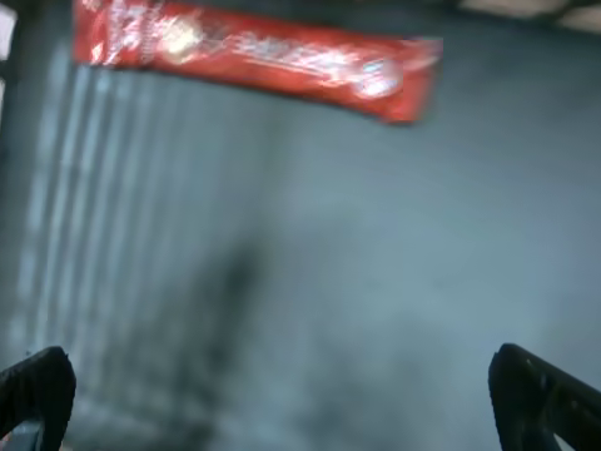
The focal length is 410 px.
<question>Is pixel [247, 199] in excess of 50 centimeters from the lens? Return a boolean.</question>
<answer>False</answer>
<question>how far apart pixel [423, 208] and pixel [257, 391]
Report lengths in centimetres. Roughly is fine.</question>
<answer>Roughly 12 centimeters in a straight line.</answer>
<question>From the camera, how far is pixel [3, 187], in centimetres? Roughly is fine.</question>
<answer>I'd estimate 19 centimeters.</answer>
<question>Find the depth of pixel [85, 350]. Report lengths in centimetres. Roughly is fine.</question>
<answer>It's roughly 20 centimeters from the lens.</answer>
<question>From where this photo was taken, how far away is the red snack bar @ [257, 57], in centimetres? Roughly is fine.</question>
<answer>The red snack bar @ [257, 57] sits about 18 centimeters away.</answer>
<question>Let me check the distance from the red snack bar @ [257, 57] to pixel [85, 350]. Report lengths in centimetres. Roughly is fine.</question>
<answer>It comes to 17 centimeters.</answer>
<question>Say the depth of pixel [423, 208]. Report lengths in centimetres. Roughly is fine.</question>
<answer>Depth: 19 centimeters.</answer>
